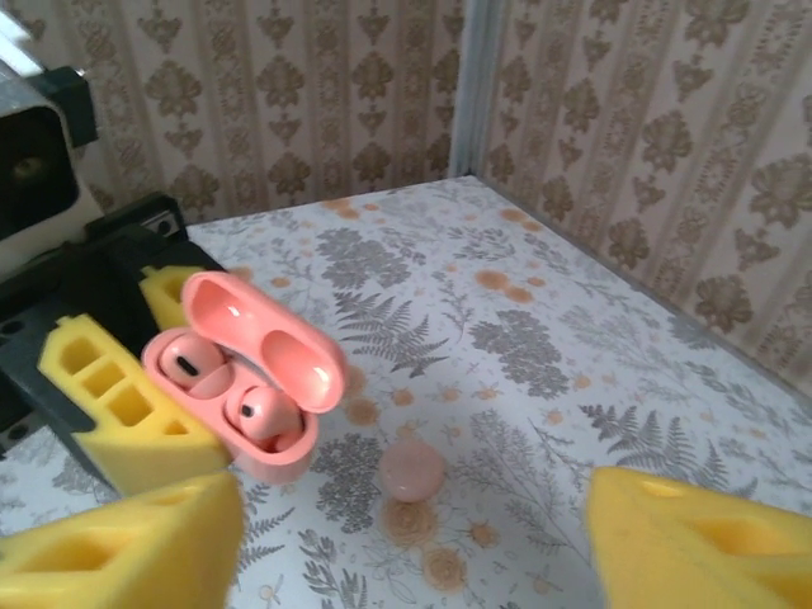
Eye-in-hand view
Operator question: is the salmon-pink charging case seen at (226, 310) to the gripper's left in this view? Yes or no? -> Yes.
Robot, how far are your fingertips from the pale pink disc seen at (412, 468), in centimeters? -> About 28.8 centimeters.
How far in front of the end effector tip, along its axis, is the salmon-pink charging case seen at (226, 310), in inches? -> About 2.7 inches.
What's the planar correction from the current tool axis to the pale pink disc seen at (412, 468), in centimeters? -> Right by 0.3 centimeters; down by 19.5 centimeters.
